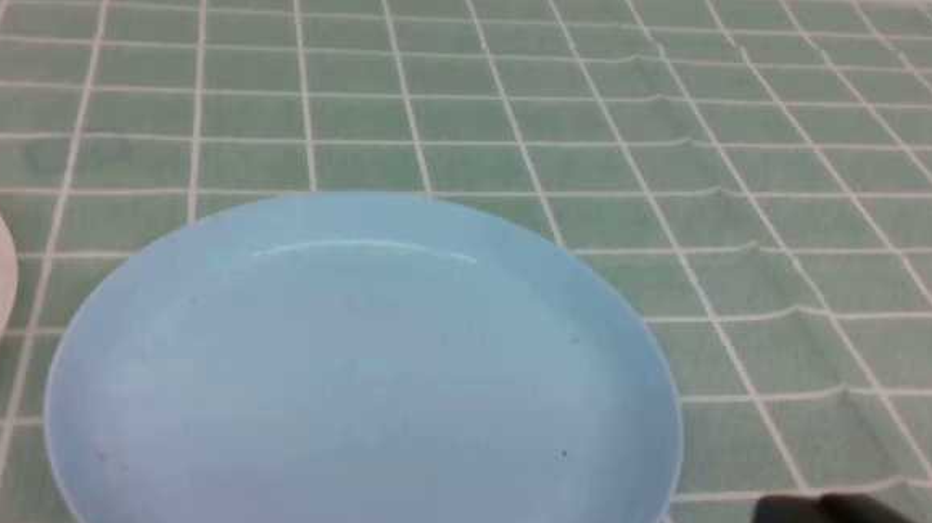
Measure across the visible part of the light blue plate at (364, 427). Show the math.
True span ~ 18.3 cm
Edge pixels: (47, 427), (680, 427)
Span in the image = 680 - 47 = 633 px
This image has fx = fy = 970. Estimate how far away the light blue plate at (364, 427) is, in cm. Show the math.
Distance from the camera = focal length * true span / span in the image = 970 * 18.3 / 633 = 28.0 cm
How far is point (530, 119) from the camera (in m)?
0.445
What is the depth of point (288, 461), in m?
0.288
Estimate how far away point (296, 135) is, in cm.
41.2
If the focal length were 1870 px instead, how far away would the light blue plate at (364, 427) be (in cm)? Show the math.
Distance from the camera = focal length * true span / span in the image = 1870 * 18.3 / 633 = 54.1 cm
